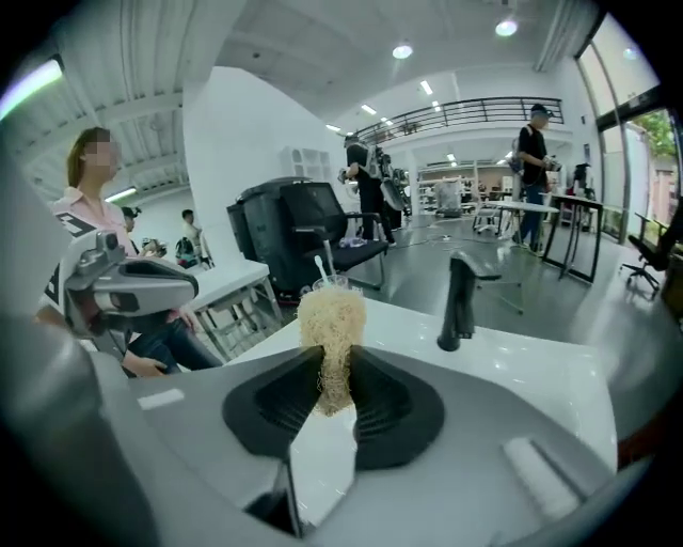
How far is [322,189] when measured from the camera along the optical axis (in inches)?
53.11

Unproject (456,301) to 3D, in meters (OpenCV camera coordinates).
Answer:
(0.186, 0.053, 0.214)

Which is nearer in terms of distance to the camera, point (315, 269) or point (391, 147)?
point (315, 269)

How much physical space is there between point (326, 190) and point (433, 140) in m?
5.131

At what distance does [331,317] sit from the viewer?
0.105m

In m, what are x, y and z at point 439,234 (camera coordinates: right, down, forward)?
(1.925, -0.623, 2.694)

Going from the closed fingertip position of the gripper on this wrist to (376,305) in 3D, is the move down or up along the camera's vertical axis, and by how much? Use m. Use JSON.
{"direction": "down", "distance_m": 0.047}

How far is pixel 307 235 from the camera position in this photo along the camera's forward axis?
122.3 centimetres

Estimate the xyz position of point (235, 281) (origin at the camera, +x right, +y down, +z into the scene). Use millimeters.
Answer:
(-556, 76, 808)

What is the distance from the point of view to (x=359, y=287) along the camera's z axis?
60.86 inches

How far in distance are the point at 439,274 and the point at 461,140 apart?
4979 mm

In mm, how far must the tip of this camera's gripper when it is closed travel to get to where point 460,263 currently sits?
218

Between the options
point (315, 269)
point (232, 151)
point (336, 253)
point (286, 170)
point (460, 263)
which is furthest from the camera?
point (286, 170)

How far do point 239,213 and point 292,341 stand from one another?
1.647 metres

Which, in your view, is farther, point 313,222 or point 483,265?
point 313,222

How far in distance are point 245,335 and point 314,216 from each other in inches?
53.46

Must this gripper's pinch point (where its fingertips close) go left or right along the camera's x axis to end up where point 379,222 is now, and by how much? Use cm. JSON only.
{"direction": "right", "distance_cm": 34.0}

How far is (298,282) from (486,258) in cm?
214.4

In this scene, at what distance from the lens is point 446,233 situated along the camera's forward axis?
105.54 inches

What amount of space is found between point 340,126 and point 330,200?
6.888 meters

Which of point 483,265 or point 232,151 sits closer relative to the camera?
point 483,265

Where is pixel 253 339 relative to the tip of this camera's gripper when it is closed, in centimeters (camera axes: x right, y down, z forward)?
(-81.5, 65.8, 132.7)

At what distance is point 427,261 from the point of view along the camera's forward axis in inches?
70.62

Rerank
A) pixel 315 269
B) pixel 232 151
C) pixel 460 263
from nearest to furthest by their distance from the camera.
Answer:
pixel 460 263
pixel 315 269
pixel 232 151

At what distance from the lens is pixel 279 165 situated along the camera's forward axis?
7.864 ft

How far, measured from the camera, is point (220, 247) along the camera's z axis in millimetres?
1350

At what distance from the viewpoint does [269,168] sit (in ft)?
7.501
